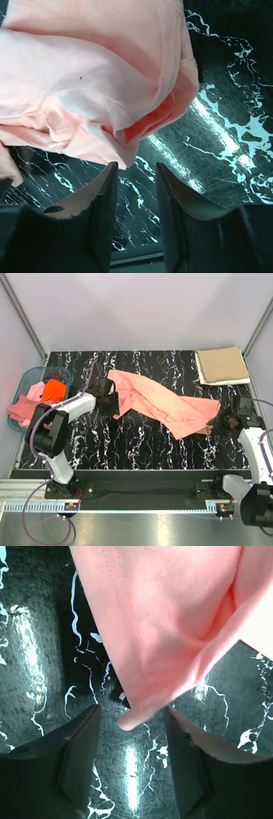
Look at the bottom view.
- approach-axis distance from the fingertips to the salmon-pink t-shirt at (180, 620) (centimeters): 4
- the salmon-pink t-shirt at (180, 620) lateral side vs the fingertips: right
